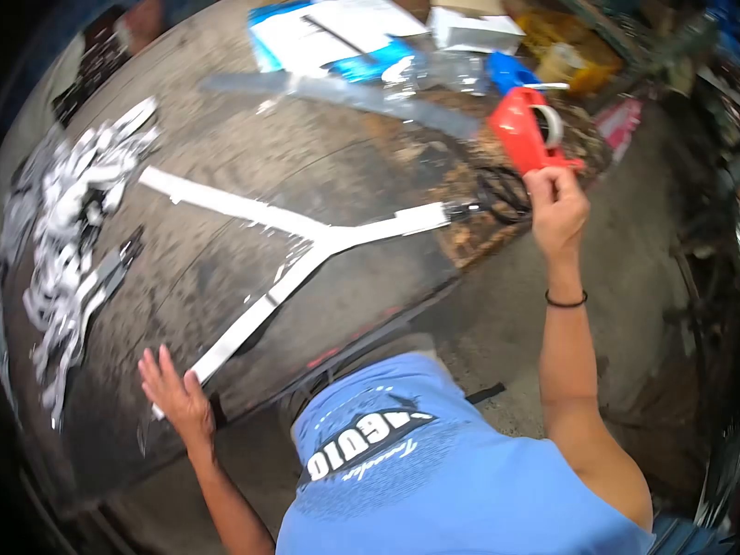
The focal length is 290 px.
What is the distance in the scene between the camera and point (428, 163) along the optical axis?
1.490 feet

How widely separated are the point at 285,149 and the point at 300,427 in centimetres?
46.8

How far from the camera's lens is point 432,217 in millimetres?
422

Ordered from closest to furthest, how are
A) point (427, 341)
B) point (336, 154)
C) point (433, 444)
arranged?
1. point (433, 444)
2. point (336, 154)
3. point (427, 341)

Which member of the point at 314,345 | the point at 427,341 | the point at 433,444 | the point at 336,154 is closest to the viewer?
the point at 433,444

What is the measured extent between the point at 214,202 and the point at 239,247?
4.03 inches

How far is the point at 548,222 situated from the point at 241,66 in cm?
68.2

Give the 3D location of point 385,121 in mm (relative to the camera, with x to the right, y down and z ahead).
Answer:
(23, -282, 459)

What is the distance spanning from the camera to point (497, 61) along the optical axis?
45.4 centimetres

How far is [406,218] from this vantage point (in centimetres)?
42.5

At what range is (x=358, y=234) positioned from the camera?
1.373 feet

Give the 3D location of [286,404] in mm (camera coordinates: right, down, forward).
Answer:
(-165, 244, 494)

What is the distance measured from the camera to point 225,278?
40.7 centimetres

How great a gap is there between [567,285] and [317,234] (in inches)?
13.81

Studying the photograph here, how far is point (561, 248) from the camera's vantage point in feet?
0.880

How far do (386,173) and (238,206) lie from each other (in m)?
0.252

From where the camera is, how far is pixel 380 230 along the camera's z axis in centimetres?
42.0

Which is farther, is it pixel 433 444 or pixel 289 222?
pixel 289 222

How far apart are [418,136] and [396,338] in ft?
1.209

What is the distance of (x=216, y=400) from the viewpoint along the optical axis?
0.370 meters

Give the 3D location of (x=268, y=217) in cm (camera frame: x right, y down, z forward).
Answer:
(-16.2, -9.5, 42.6)

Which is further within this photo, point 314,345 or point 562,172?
point 314,345
